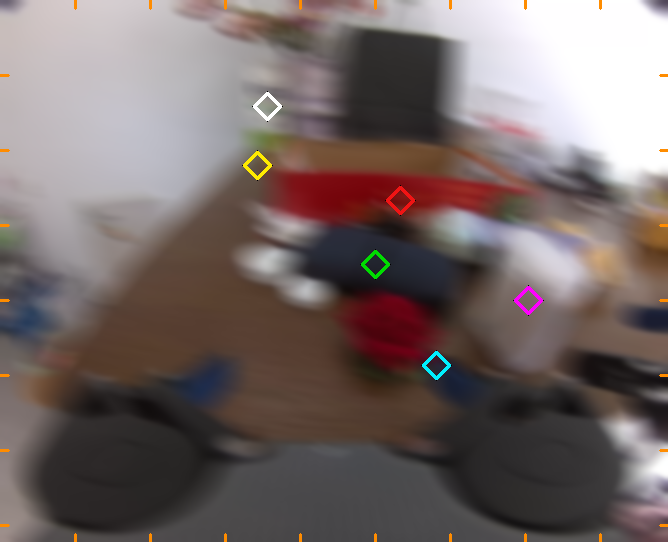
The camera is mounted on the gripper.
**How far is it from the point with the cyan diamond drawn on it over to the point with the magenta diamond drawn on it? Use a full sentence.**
The point with the cyan diamond drawn on it and the point with the magenta diamond drawn on it are 8.8 cm apart.

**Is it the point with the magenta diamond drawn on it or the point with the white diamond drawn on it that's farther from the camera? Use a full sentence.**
Of the point with the magenta diamond drawn on it and the point with the white diamond drawn on it, the one with the larger depth is the point with the white diamond drawn on it.

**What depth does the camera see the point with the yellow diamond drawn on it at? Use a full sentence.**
As far as I can tell, the point with the yellow diamond drawn on it is 60.4 cm from the camera.

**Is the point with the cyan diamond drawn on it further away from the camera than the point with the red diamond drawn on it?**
No.

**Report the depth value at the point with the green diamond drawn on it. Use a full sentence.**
The distance between the lens and the point with the green diamond drawn on it is 24.5 cm.

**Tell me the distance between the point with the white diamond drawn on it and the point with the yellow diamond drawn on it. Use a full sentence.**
The Euclidean distance from the point with the white diamond drawn on it to the point with the yellow diamond drawn on it measures 19.8 cm.

